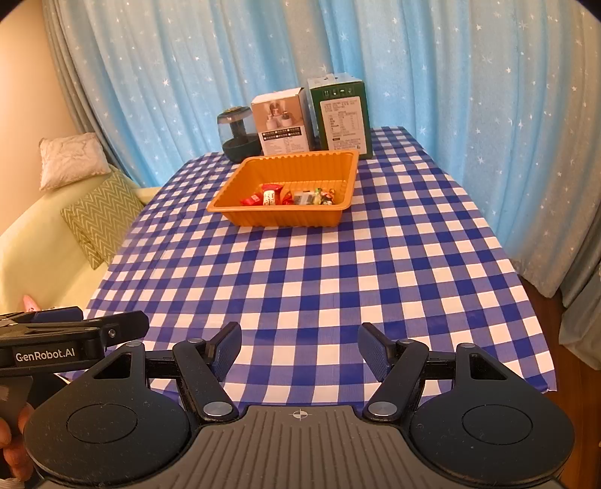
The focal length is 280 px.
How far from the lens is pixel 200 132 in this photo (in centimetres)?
113.7

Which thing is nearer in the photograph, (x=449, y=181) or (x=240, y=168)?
(x=449, y=181)

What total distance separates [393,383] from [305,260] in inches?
15.37

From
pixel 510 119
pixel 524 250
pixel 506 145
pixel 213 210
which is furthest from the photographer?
pixel 524 250

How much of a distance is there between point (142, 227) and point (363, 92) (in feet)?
2.10

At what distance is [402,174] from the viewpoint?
57.8 centimetres

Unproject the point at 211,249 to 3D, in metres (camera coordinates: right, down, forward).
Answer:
(-0.171, -0.020, 0.524)

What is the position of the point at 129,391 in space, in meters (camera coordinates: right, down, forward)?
(-0.044, 0.033, 0.056)

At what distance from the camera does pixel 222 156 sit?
35.72 inches

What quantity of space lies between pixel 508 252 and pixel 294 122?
3.709 feet

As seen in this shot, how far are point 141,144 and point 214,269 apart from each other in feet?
4.08

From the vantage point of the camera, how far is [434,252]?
40.5 centimetres

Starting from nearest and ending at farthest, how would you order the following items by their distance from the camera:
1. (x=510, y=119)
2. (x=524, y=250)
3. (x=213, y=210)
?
1. (x=213, y=210)
2. (x=510, y=119)
3. (x=524, y=250)

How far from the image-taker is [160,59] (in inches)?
34.26

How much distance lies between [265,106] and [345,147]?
242 mm

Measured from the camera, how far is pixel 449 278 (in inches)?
14.27

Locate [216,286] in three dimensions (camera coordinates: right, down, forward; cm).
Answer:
(-13.8, 4.4, 45.0)

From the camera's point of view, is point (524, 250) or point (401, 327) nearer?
point (401, 327)

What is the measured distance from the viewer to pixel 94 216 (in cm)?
111.4

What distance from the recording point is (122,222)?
1.22 metres

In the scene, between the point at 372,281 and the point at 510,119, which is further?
the point at 510,119

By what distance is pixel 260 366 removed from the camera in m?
0.33

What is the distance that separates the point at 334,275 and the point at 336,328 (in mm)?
94
